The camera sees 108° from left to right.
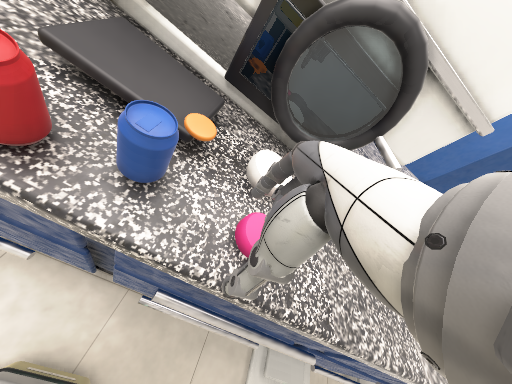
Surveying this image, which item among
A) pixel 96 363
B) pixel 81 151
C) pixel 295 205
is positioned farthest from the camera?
pixel 96 363

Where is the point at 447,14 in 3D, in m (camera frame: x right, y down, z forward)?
(0.293, -0.272, 0.284)

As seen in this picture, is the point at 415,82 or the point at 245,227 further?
the point at 415,82

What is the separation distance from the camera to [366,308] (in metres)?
0.402

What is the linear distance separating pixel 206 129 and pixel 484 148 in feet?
5.644

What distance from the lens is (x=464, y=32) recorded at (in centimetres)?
29.2

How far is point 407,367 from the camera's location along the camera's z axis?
390 mm

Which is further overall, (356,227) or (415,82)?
(415,82)

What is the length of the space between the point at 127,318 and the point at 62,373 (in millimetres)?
217

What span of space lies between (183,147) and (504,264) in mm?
349

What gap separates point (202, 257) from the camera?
25.8cm

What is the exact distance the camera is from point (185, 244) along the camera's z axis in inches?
9.95

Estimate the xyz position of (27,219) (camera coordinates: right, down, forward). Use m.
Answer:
(-0.450, 0.054, 0.365)

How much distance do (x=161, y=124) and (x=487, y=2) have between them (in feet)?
1.588

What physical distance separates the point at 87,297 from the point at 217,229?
89.5 centimetres

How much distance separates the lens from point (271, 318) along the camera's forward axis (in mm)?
292

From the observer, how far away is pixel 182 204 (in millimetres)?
276

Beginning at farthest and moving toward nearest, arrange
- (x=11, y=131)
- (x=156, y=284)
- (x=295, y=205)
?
(x=156, y=284) > (x=11, y=131) > (x=295, y=205)

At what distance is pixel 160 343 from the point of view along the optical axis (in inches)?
32.97

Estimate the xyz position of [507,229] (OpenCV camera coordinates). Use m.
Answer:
(0.044, 0.007, 0.033)

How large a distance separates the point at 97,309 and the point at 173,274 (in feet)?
2.795

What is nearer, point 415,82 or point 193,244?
point 193,244

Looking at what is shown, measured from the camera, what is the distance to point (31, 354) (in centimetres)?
64.2
